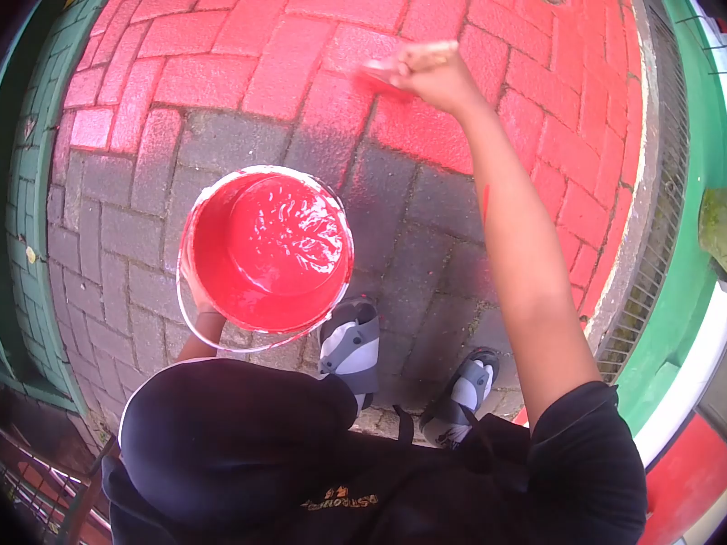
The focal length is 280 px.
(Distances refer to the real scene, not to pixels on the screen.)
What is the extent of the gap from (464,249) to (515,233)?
229mm

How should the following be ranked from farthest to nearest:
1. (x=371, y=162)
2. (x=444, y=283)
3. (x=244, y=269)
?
(x=444, y=283)
(x=371, y=162)
(x=244, y=269)

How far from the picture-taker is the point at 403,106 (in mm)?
397

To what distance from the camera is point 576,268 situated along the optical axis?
518 mm

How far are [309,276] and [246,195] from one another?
5.64 inches

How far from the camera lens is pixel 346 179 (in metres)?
0.43

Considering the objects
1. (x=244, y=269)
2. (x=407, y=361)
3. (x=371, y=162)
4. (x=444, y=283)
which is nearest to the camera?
(x=244, y=269)

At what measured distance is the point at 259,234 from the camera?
14.28 inches

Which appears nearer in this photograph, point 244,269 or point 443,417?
point 244,269

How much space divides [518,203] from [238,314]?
33.0cm

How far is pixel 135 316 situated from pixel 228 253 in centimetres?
38.2

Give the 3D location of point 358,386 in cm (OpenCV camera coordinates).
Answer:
(-1.1, 20.9, 48.4)

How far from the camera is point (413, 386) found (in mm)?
579

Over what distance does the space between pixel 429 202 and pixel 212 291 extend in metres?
0.36

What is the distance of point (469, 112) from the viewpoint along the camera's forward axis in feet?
0.83

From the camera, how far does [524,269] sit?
0.828 feet

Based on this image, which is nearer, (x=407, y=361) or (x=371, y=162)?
(x=371, y=162)

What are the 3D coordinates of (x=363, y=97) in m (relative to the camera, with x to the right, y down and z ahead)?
(-0.002, -0.280, 0.384)

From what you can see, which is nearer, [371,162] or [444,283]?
[371,162]

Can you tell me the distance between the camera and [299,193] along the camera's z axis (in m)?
0.35

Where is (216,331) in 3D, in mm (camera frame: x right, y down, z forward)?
(-251, 100, 421)

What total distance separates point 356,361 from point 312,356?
106mm

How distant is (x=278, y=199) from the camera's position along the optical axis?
349mm
